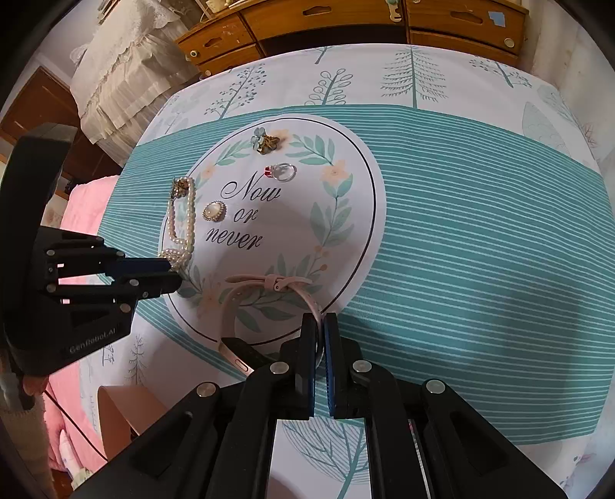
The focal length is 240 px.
Out of the spot at x=146, y=121 and the spot at x=311, y=461, closest to the camera is the spot at x=311, y=461.
Comparing the spot at x=278, y=201 and the spot at x=176, y=194, the smaller distance from the camera belongs to the spot at x=278, y=201.
The camera is separated from the spot at x=324, y=153 by sixteen centimetres.
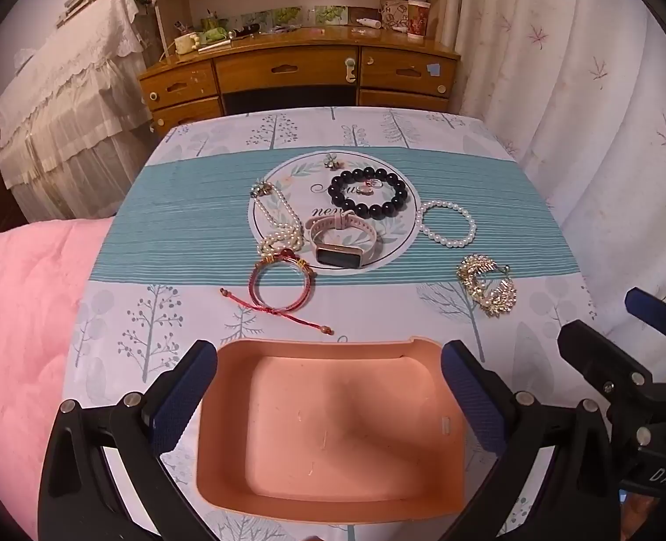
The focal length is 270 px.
Out of the spot at x=458, y=208 and the spot at x=268, y=127, closest to the camera is the spot at x=458, y=208.
Comparing the spot at x=147, y=287 and the spot at x=403, y=136, the smaller distance from the camera belongs to the spot at x=147, y=287.
The camera is separated from the spot at x=209, y=474 by fourteen centimetres.
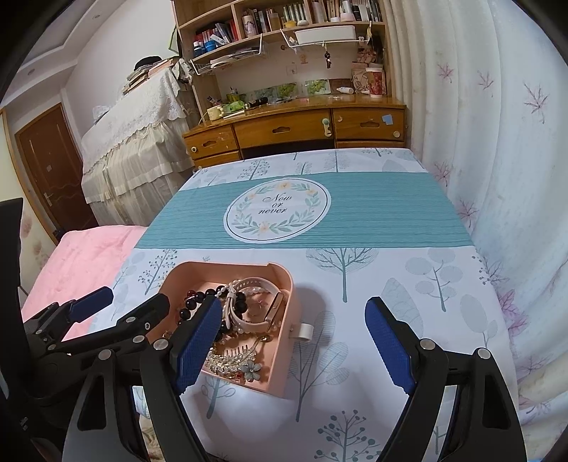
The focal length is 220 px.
Out of the spot at x=222, y=203 and the spot at x=292, y=313, closest to the camera is the spot at x=292, y=313.
Comparing the spot at x=445, y=265 and the spot at x=135, y=125, the smaller distance from the camera belongs to the spot at x=445, y=265.
The camera is separated from the spot at x=322, y=188 by forty-three centimetres.
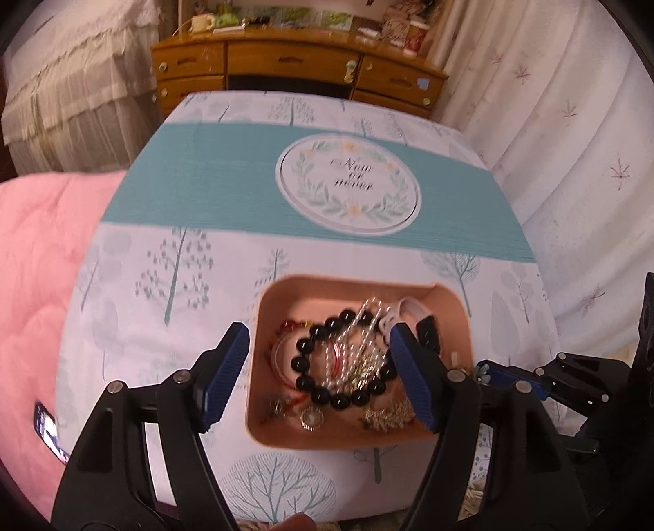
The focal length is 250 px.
Out of the spot at x=368, y=72 and the spot at x=374, y=207, closest to the camera is the spot at x=374, y=207.
Comparing the spot at x=173, y=398 and the spot at x=440, y=63, the smaller distance from the camera belongs to the spot at x=173, y=398.
The camera is separated from the spot at x=406, y=376 by nine centimetres.
